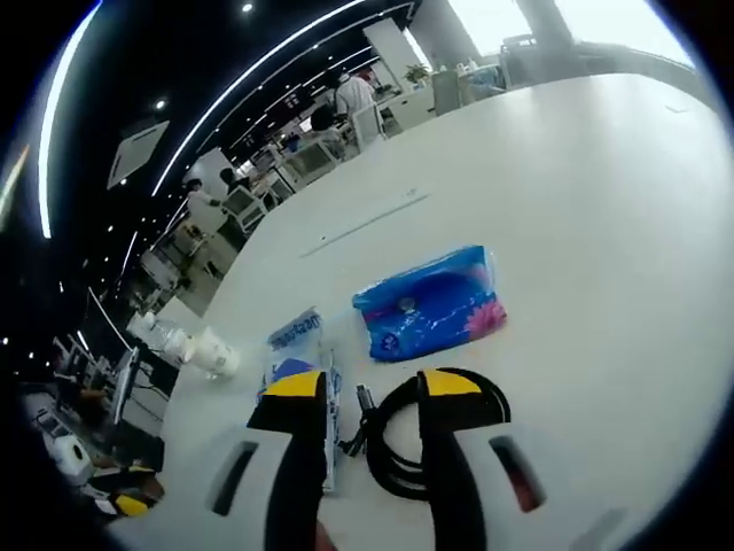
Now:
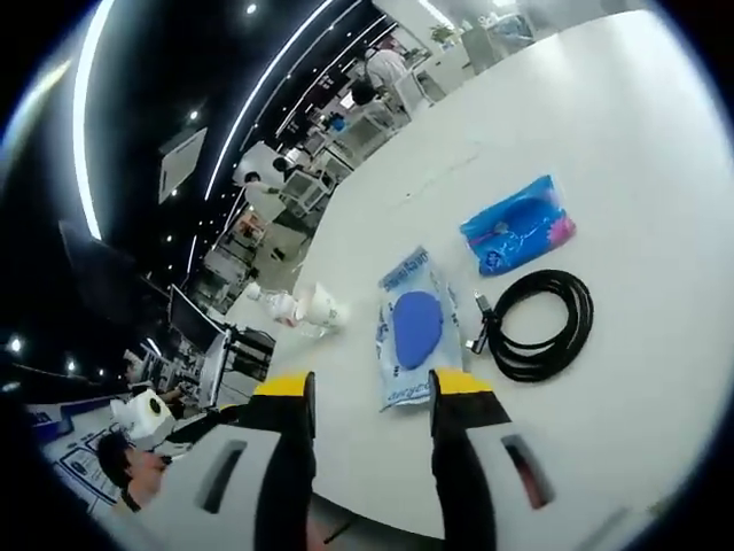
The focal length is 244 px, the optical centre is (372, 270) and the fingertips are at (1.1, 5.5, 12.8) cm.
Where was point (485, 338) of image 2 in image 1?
[363, 439]
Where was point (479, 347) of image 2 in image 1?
[353, 449]
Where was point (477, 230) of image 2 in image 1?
[374, 304]
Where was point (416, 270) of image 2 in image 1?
[304, 334]
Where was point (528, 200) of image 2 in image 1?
[446, 275]
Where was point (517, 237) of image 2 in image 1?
[425, 320]
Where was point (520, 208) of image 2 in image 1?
[434, 283]
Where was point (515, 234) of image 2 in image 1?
[423, 316]
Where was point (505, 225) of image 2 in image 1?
[412, 302]
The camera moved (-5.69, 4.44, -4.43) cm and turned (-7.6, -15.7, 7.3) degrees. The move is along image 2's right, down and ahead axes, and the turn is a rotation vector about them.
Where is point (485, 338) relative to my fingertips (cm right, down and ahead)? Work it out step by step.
Same point in image 1: (363, 439)
Lens distortion: too large to triangulate
Estimated depth: about 21.3 cm
Right of the camera: about 11.0 cm
Down from the camera: about 6.6 cm
From the fingertips = (right, down, depth) - fingertips = (11.0, 6.6, 21.3) - (1.1, 5.5, 12.8) = (9.9, 1.1, 8.5) cm
Between the fingers? no
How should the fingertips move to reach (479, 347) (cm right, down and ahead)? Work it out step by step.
Same point in image 1: (353, 449)
Lens distortion: too large to triangulate
Estimated depth: about 21.3 cm
Right of the camera: about 10.5 cm
Down from the camera: about 7.5 cm
From the fingertips = (right, down, depth) - fingertips = (10.5, 7.5, 21.3) - (1.1, 5.5, 12.8) = (9.4, 2.0, 8.5) cm
Between the fingers? no
